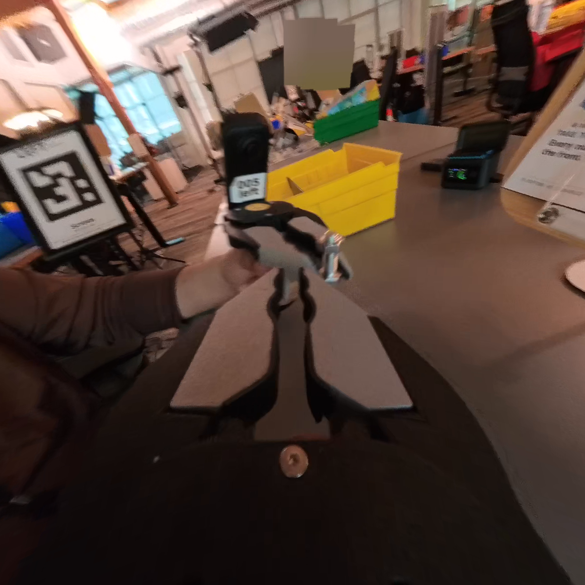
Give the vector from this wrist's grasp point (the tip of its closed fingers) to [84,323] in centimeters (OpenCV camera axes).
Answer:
(-30.5, 5.9, 20.9)

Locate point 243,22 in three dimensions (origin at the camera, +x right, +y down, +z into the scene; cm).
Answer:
(-24.4, -135.8, 123.4)

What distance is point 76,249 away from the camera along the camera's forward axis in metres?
0.680

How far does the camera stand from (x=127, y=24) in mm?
4237

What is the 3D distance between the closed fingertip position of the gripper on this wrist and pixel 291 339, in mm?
155

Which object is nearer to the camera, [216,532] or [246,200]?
[216,532]

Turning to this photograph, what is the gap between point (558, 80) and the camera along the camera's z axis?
166.6 cm

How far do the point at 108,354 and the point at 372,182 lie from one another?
54.0 cm

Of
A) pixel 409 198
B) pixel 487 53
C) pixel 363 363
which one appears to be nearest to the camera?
pixel 363 363

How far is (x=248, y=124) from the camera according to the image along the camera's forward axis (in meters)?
0.218

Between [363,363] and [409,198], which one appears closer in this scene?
[363,363]

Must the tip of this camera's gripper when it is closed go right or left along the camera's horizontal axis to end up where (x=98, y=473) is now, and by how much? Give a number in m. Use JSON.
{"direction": "left", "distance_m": 0.040}

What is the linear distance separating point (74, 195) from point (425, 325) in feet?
2.916

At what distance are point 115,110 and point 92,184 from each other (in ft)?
15.678

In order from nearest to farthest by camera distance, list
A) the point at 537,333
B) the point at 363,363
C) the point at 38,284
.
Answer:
1. the point at 363,363
2. the point at 537,333
3. the point at 38,284

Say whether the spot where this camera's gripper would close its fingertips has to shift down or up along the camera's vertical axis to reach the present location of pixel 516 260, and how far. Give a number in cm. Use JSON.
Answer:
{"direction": "up", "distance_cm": 2.4}

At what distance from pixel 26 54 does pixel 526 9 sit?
625.9cm

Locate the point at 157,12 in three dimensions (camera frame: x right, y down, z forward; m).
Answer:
(-2.327, -4.809, 4.218)

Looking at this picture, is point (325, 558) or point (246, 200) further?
point (246, 200)

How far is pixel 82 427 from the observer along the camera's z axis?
325mm

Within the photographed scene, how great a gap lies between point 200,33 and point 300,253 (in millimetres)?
1732

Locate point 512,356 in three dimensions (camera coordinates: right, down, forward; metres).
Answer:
(0.184, 0.054, 0.205)

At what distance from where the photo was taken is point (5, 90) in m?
3.468

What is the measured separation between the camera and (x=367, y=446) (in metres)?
0.052

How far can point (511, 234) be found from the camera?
0.317 metres

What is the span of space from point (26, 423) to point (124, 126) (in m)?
5.436

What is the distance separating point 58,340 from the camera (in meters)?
0.350
